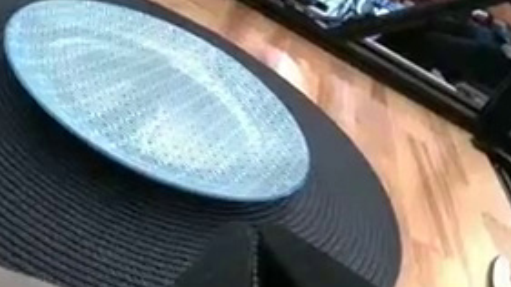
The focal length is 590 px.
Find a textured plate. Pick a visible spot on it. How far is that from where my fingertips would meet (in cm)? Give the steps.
Where the fingertips would meet: pixel (262, 253), depth ~ 11.0 cm
Textured plate: pixel (153, 97), depth ~ 39.4 cm
Forward = object depth - fingertip depth = 39.4 - 11.0 = 28.4 cm
Right of the fingertips ~ -4.6 cm
Down from the fingertips ~ -5.5 cm
Distance = sqrt(forward**2 + right**2 + down**2) = sqrt(28.4**2 + (-4.6)**2 + (-5.5)**2) = 29.3 cm
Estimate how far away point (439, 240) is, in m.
0.45
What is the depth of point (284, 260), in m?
0.09
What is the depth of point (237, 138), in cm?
39.4
